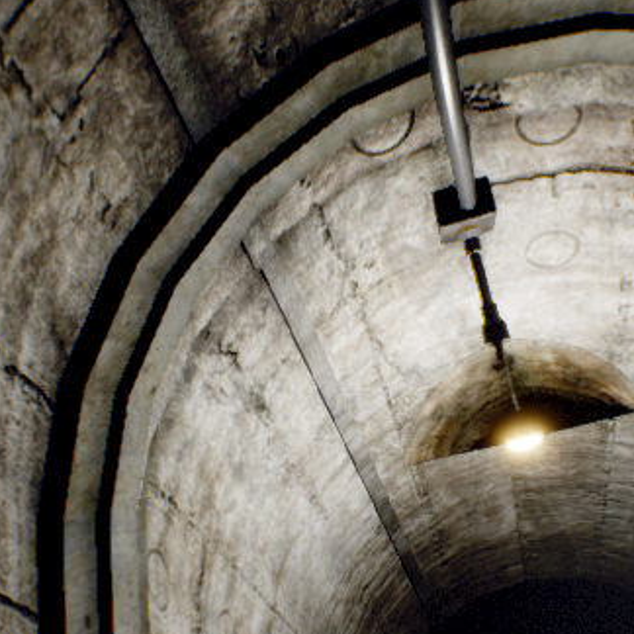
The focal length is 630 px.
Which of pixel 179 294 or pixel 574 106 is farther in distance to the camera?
pixel 574 106

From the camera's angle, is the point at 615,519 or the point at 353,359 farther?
the point at 615,519

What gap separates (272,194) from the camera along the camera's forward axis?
1131 millimetres

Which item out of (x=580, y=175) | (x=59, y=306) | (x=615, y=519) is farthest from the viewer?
(x=615, y=519)

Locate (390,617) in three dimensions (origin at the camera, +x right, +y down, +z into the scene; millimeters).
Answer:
(285, 1169, 2271)

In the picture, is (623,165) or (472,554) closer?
(623,165)

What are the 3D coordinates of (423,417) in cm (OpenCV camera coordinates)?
(20, 19, 114)

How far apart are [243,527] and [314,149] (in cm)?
90

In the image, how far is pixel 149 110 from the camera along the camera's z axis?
0.99 metres

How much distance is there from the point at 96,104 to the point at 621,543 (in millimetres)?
2250

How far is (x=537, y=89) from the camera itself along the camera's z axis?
1117mm

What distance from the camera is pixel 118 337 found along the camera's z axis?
101cm

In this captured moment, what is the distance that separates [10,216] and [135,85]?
0.26 metres

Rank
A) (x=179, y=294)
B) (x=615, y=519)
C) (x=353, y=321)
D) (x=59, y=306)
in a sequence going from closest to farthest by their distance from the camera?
(x=59, y=306) < (x=179, y=294) < (x=353, y=321) < (x=615, y=519)

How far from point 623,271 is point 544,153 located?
1.16 ft

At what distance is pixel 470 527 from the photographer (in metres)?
2.17

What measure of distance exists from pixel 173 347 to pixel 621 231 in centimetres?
94

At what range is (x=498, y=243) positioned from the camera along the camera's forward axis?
1380 mm

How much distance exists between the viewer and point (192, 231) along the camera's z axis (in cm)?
106

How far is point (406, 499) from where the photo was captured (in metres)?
1.92

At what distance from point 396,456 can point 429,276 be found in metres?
0.61

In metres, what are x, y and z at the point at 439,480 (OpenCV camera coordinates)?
(0.39, 0.53, 1.93)

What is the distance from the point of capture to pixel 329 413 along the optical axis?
5.10 ft
